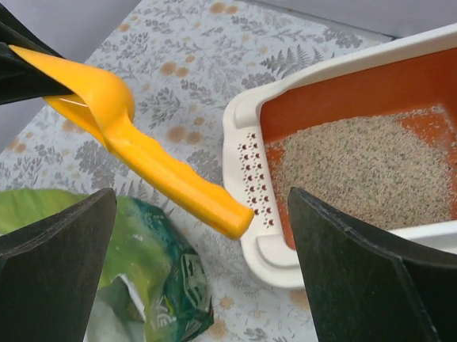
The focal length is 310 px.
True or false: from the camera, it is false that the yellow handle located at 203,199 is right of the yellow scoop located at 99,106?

false

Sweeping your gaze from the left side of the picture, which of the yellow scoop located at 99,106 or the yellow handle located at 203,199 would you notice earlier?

the yellow scoop

